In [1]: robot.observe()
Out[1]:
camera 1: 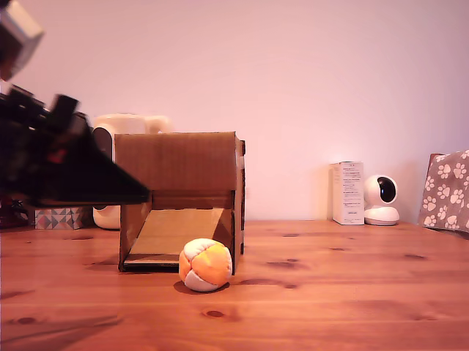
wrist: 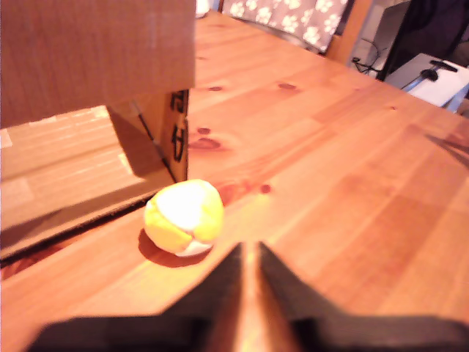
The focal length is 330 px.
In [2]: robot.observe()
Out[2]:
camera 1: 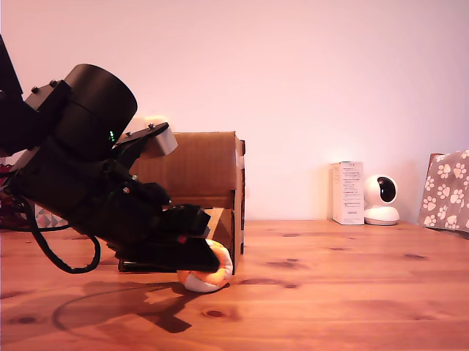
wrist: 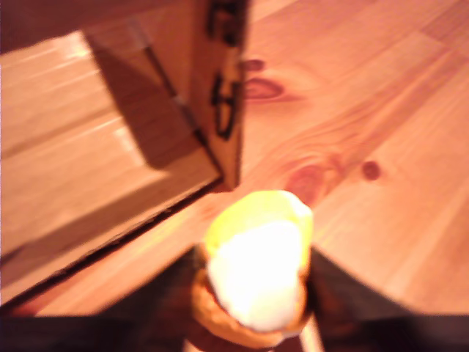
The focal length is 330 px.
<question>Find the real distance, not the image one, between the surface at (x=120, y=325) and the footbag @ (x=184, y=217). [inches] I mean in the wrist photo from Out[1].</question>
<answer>7 inches</answer>
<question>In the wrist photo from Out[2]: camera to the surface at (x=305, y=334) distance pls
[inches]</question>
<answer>5 inches</answer>
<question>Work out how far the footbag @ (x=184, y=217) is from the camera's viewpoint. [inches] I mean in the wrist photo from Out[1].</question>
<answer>9 inches</answer>
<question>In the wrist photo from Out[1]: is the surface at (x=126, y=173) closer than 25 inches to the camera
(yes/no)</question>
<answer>yes</answer>
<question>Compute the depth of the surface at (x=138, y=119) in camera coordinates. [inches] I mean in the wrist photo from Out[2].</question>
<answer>7 inches</answer>
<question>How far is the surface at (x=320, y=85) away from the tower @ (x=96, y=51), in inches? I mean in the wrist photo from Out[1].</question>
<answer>15 inches</answer>
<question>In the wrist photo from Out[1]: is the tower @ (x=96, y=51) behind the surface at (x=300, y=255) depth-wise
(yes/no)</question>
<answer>no</answer>
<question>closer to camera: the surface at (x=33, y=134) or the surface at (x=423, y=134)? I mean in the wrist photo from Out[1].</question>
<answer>the surface at (x=33, y=134)</answer>
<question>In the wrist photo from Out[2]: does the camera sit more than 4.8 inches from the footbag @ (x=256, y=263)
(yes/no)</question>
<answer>no</answer>
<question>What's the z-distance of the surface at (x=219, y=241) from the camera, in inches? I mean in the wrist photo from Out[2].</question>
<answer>4 inches</answer>
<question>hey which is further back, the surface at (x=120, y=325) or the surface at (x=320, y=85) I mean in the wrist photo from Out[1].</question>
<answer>the surface at (x=320, y=85)</answer>
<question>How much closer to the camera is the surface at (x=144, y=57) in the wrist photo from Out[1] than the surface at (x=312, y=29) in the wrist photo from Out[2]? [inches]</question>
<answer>2 inches</answer>
